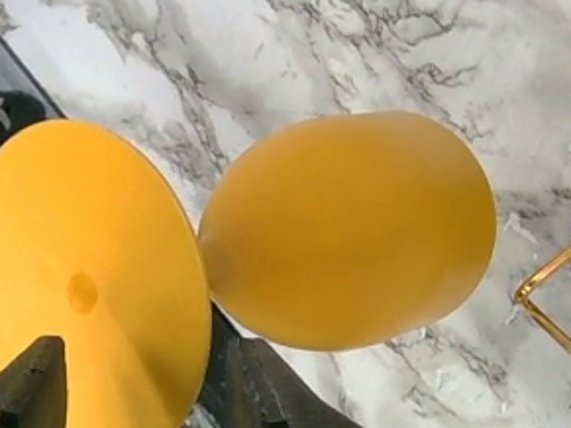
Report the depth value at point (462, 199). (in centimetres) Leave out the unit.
25.9

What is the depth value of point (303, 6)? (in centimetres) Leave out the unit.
44.2

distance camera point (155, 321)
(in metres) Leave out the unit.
0.151

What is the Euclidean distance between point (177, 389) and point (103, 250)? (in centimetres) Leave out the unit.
3.3

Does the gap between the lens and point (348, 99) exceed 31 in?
No.

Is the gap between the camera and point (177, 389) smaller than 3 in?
No.

